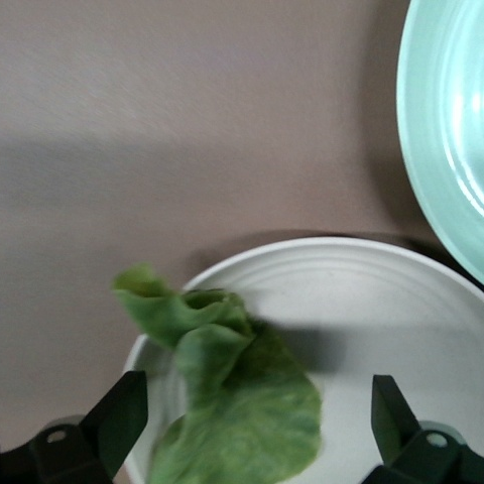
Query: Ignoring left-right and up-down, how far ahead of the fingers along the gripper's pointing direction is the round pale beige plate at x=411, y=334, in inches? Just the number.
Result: 1.0
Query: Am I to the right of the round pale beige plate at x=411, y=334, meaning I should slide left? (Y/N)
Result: N
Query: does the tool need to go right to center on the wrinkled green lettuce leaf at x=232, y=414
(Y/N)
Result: N
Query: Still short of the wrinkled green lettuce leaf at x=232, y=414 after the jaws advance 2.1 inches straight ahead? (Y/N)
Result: N
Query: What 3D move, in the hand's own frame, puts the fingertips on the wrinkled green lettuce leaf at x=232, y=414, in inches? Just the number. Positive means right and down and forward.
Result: [-0.6, 0.9, 1.0]
